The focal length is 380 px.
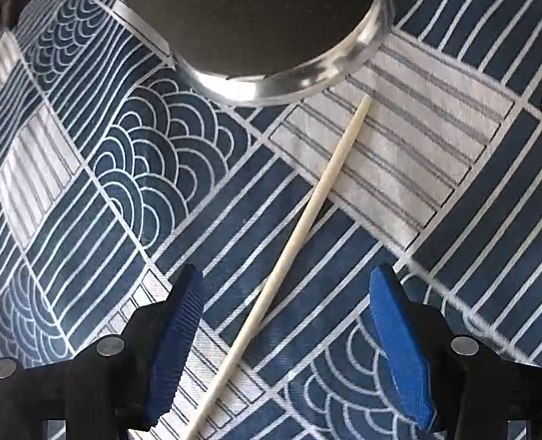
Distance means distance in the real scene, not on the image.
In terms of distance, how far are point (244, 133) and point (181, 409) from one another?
0.123m

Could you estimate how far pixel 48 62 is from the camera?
21.9cm

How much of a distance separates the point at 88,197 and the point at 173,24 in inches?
4.19

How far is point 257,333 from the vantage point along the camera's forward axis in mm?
142

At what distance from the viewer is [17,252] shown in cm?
19.9

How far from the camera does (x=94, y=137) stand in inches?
7.39

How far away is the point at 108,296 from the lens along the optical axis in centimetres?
16.9

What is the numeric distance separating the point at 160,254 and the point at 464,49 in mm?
156

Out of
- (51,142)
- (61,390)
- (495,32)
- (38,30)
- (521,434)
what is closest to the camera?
(61,390)

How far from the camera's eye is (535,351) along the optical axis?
0.107 meters

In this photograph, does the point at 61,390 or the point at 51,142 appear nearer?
the point at 61,390

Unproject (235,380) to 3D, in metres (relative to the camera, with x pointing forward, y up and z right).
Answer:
(0.143, -0.065, -0.014)

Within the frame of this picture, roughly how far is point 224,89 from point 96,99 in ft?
0.279

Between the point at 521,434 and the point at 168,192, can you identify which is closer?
the point at 521,434

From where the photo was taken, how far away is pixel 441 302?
0.122 meters

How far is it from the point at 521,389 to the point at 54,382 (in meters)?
0.103

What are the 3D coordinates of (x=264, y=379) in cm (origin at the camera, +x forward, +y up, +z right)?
(13.9, -6.2, -0.3)

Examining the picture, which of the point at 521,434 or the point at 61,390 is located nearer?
the point at 61,390

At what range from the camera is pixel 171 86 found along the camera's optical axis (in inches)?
6.88

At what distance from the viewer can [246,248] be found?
149 millimetres

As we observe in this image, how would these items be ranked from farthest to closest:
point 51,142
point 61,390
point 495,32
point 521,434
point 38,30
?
point 38,30 → point 51,142 → point 495,32 → point 521,434 → point 61,390

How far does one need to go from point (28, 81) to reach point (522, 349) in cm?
32.3

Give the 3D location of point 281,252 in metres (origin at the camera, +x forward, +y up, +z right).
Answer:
(0.144, -0.012, 0.004)
